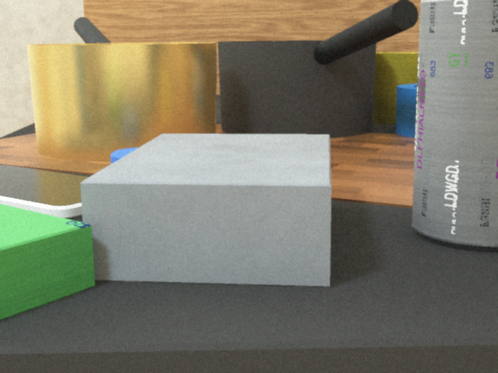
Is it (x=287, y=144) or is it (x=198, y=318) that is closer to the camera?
(x=198, y=318)

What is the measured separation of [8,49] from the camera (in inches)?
129.63

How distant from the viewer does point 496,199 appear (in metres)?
0.33

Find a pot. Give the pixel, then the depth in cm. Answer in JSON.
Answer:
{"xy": [306, 79], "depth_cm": 68.8}

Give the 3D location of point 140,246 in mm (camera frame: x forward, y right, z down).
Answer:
(297, -45, 25)

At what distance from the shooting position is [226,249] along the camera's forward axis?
29.3 cm

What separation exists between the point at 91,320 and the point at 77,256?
0.04 meters

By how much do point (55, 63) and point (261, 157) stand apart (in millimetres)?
298

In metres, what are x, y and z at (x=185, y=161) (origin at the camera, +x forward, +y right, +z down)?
(0.339, -0.030, -0.012)

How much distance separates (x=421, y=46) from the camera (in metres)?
0.34

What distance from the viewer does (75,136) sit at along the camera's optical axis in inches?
23.16

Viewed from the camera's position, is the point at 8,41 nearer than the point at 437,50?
No

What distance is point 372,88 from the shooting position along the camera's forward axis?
0.74 meters

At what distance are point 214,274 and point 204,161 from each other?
6.5 centimetres

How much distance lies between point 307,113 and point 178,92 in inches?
6.10

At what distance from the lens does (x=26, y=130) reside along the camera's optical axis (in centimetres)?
80.7

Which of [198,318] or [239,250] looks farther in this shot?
[239,250]

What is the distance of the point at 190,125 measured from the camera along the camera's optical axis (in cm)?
60.9
